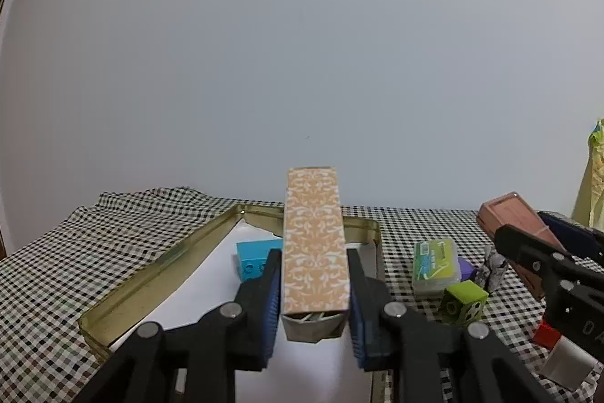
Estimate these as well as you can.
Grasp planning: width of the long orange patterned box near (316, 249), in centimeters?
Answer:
2.4 cm
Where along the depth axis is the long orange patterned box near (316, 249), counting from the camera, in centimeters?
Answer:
10.5 cm
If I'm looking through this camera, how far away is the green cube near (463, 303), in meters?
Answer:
0.189 m
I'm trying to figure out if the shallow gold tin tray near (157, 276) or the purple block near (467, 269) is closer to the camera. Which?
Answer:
The shallow gold tin tray
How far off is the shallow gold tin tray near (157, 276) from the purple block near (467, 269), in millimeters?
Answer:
316 mm
